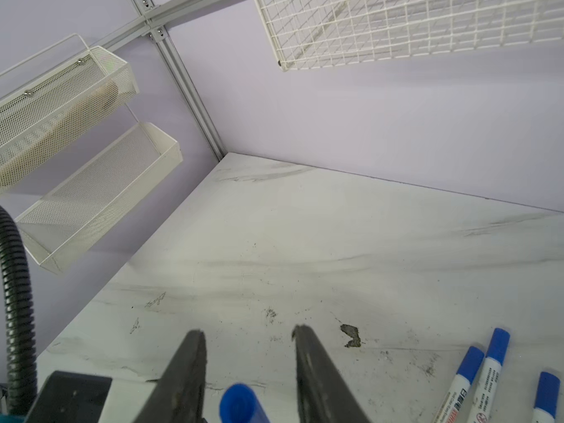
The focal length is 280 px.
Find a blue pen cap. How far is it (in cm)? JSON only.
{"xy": [472, 361], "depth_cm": 30.0}
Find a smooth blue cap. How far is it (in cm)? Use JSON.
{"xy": [547, 396], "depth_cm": 26.2}
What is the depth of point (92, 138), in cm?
62.8
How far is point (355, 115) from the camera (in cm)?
49.1
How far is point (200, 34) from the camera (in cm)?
61.9
